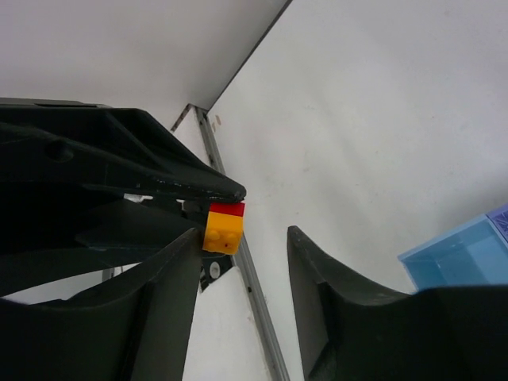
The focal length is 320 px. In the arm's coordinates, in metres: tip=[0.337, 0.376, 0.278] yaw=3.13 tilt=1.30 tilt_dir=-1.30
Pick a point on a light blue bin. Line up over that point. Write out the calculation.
Light blue bin: pixel (470, 254)
Spot straight below the gripper: (244, 233)
Offset right in the image ≈ 0.038 m
Offset up in the image ≈ 0.003 m
Image right, in the arm's axes = (cos(yaw), sin(yaw)) = (cos(3.13), sin(3.13)) = (-1.000, 0.012)
Image up, in the arm's axes = (-sin(yaw), cos(yaw)) = (-0.012, -1.000)
Move = offset right × image right + offset up × image up = 0.038 × (-1.000, 0.012) + 0.003 × (-0.012, -1.000) = (-0.038, -0.003) m
New position = tip + move = (0.337, 0.376) + (-0.038, -0.003) = (0.299, 0.373) m
Length of the move = √((-0.038)² + (-0.003)²) = 0.038 m
Lined up already (within 0.02 m)? 0.038 ≥ 0.02, so no
